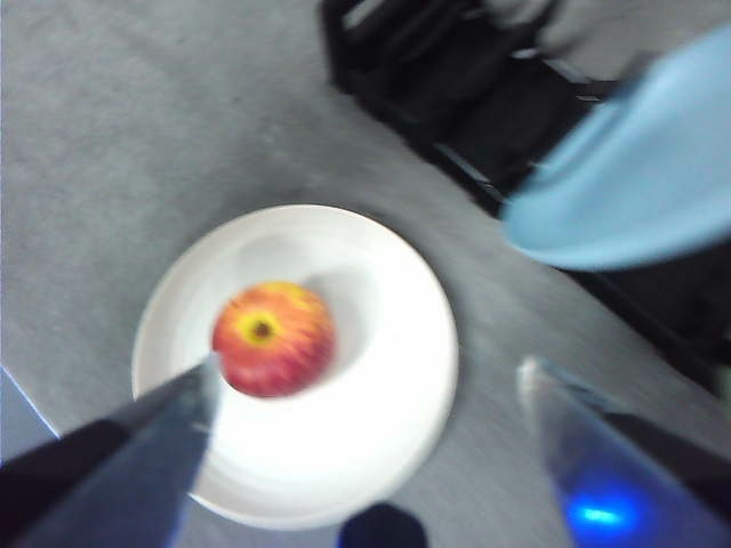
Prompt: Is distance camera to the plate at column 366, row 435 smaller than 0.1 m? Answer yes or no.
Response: No.

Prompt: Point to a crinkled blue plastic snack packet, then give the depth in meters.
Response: No crinkled blue plastic snack packet visible.

